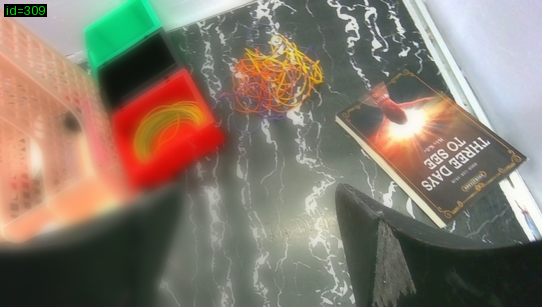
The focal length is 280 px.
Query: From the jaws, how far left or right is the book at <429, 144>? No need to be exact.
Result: 231 millimetres right
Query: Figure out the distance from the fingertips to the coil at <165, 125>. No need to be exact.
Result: About 408 millimetres
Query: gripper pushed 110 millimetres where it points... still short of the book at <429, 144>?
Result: Yes
